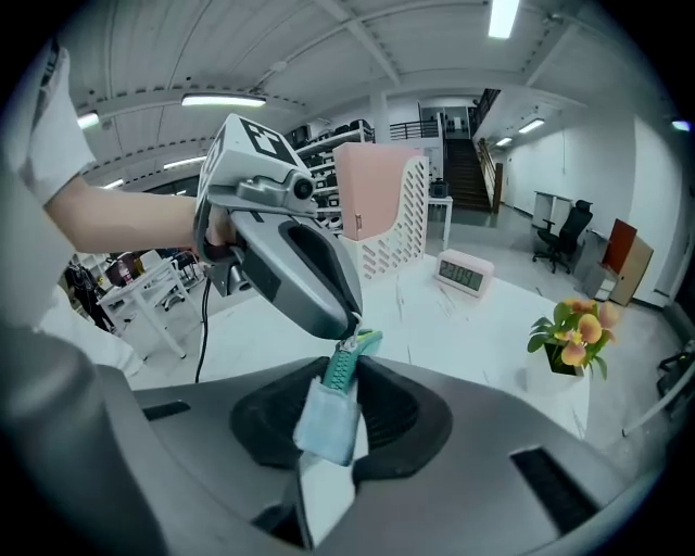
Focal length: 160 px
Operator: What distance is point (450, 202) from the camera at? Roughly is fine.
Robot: 1.9 metres.
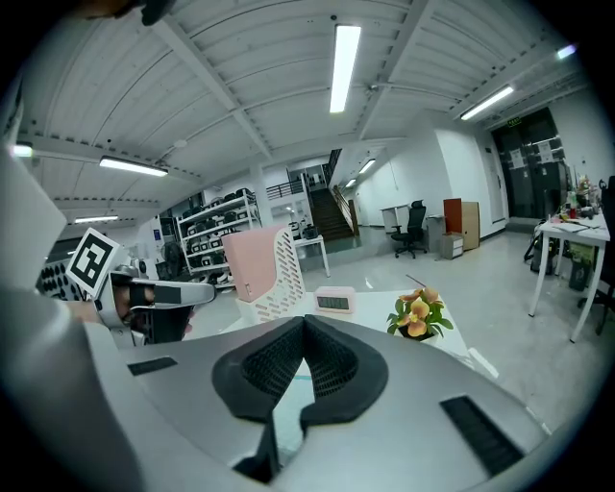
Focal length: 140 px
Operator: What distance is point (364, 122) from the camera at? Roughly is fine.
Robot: 2.1 metres.
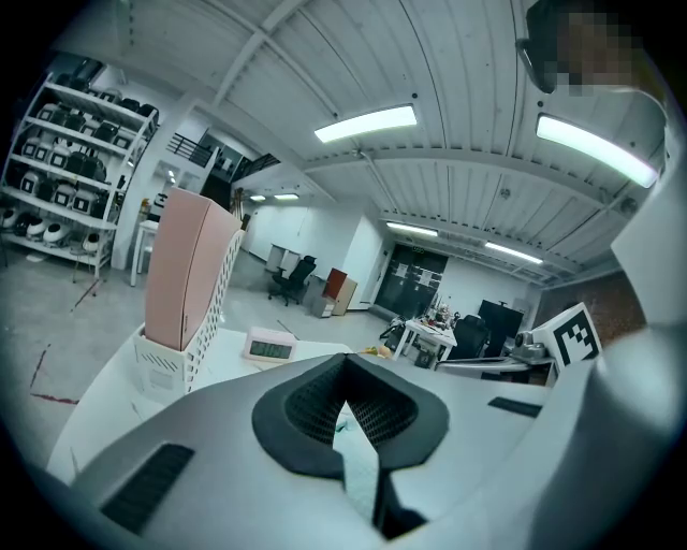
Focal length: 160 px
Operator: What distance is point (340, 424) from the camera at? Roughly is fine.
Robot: 0.3 metres.
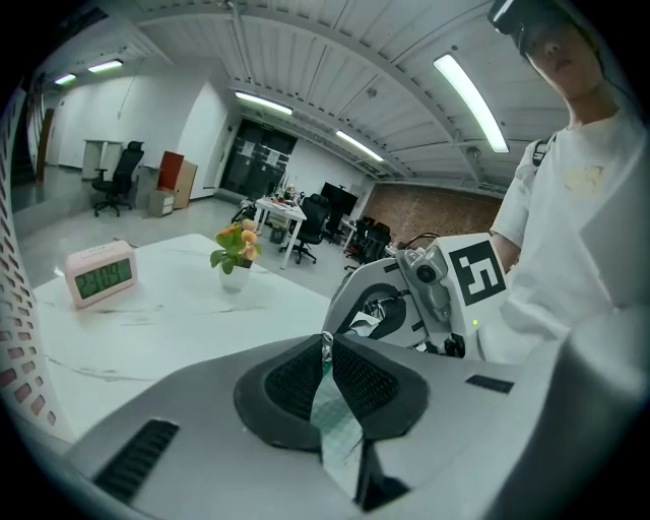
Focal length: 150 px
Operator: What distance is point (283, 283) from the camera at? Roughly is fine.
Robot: 0.4 metres.
